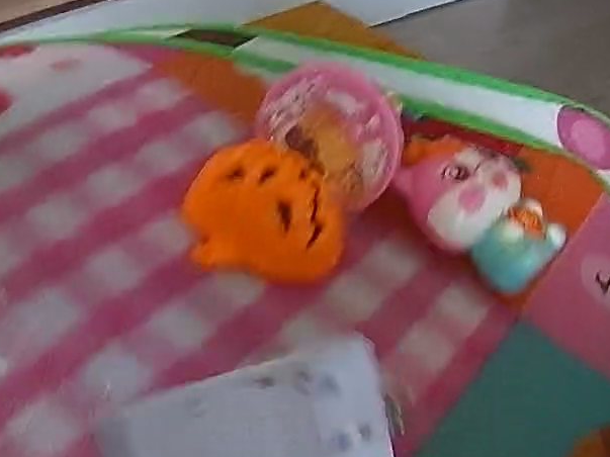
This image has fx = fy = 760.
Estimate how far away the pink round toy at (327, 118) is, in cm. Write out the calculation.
Real size ≈ 5.4 cm
Edge pixels: (281, 78), (392, 176)
Size in the image = √((392 - 281)² + (176 - 78)²) = 148 px
Depth = focal length × real size / size in the image = 760 × 5.4 / 148 = 27.7 cm
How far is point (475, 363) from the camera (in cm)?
24.4
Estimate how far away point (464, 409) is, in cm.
23.1
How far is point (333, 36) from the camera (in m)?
0.395
